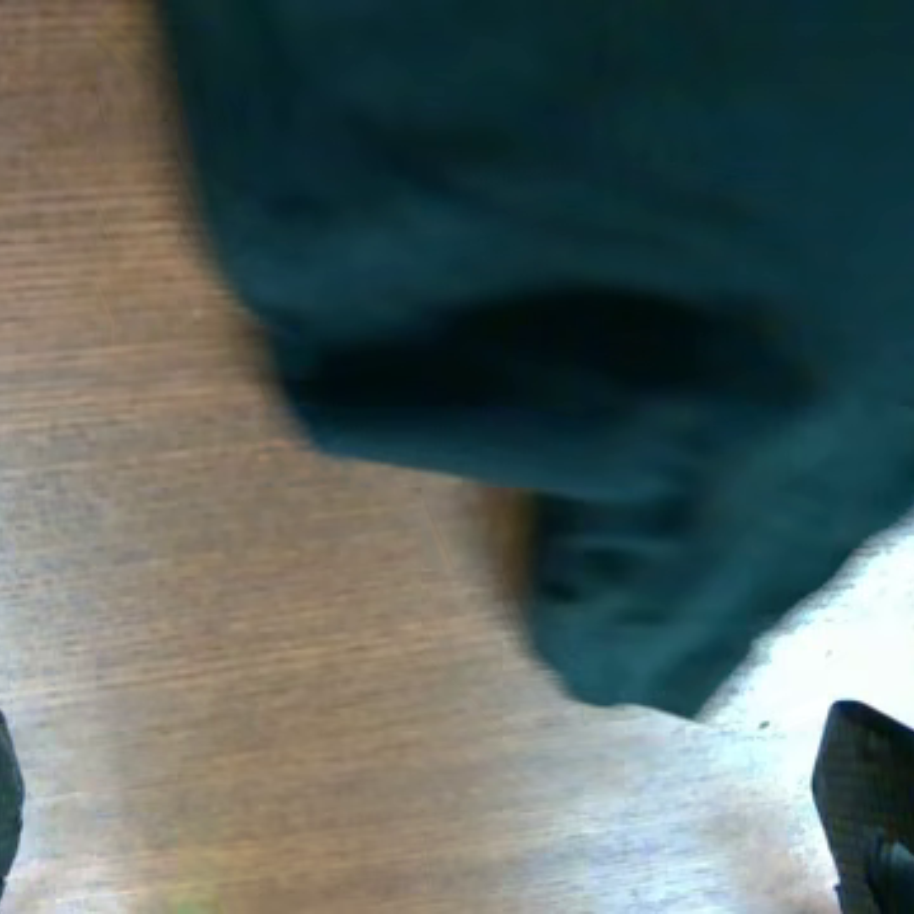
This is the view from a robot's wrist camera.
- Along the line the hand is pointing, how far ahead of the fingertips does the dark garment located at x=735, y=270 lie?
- 10.5 cm along the approach axis.
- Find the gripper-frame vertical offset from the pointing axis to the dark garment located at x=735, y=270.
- Shift 3.1 cm up.
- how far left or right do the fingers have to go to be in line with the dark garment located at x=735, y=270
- Probably 6.7 cm right.
